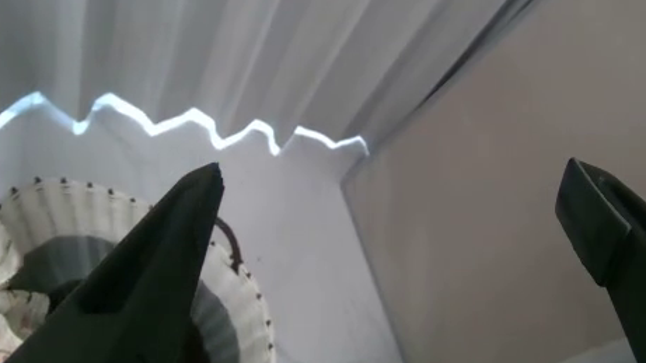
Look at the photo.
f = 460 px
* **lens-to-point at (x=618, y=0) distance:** 3.0 feet.
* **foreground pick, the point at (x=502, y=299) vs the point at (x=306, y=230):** The point at (x=502, y=299).
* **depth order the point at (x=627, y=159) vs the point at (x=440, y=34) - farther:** The point at (x=440, y=34).
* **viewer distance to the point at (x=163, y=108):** 4.4 feet.
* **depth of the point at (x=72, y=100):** 4.0 feet.
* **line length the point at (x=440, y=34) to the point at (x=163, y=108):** 2.8 feet.
